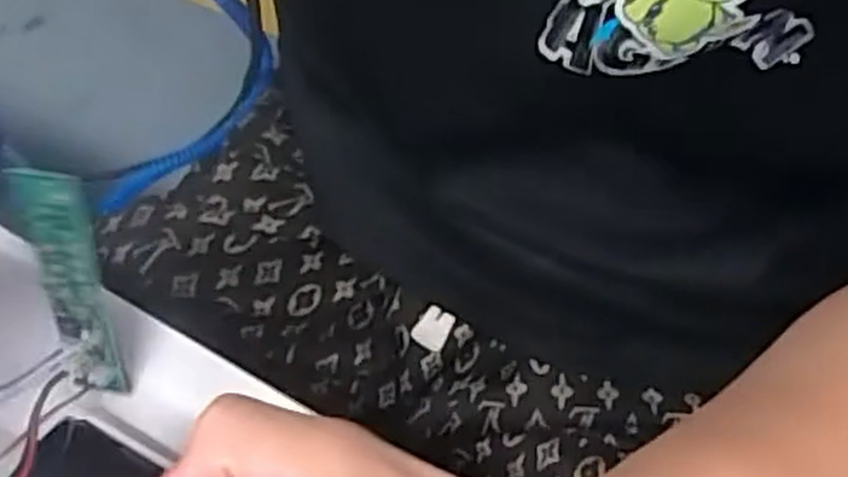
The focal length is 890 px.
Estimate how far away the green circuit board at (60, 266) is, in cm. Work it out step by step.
Opposite edges: (42, 170), (96, 389)
Real size ≈ 7.5 cm
Size in pixels = sqrt((96 - 42)^2 + (389 - 170)^2) = 226 px
Depth = focal length * real size / size in pixels = 890 * 7.5 / 226 = 29.5 cm
